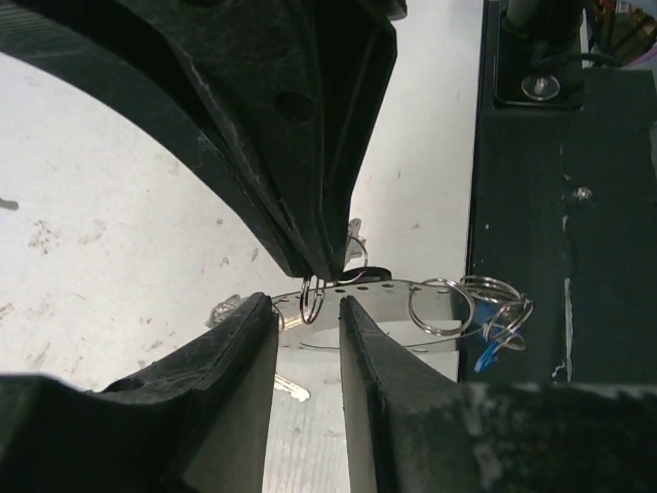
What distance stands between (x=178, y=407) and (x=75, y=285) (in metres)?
0.35

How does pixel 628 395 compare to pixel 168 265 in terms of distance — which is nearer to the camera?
pixel 628 395

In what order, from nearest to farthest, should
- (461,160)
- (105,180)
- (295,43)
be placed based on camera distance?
(295,43)
(461,160)
(105,180)

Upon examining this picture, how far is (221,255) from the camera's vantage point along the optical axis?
346 millimetres

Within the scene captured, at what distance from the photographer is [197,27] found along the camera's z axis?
6.6 cm

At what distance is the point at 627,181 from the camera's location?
33.6 cm

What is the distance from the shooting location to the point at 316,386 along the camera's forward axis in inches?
11.50

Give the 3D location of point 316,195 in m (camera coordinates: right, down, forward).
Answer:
(-0.003, -0.013, 0.111)

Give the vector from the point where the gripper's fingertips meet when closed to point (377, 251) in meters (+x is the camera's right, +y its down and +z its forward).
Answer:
(0.044, -0.015, 0.184)

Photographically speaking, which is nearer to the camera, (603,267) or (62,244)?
(603,267)

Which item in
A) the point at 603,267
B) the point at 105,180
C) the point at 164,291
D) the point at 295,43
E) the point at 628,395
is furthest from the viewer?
the point at 105,180

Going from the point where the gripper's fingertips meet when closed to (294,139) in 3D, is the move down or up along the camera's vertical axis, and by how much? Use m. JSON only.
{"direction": "up", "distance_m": 0.042}

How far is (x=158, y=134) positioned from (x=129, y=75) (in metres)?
0.02

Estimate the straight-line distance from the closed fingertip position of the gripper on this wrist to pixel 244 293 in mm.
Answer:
189

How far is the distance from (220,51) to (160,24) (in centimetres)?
1.0

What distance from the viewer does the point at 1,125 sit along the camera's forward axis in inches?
17.55

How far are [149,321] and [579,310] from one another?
0.30m

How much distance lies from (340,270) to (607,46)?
1.324ft

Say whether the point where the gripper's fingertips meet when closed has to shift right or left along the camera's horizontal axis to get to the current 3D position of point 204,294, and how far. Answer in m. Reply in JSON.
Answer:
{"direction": "left", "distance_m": 0.085}

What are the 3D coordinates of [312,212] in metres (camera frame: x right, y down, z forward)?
(-0.004, -0.009, 0.117)

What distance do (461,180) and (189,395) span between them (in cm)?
32.4

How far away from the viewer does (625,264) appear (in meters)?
0.31

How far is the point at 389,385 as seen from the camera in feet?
0.24

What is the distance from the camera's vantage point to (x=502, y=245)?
32.3 cm

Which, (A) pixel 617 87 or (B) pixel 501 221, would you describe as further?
(A) pixel 617 87

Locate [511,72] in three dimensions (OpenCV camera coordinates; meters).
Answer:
(0.160, -0.152, 0.390)

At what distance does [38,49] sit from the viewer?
72 mm
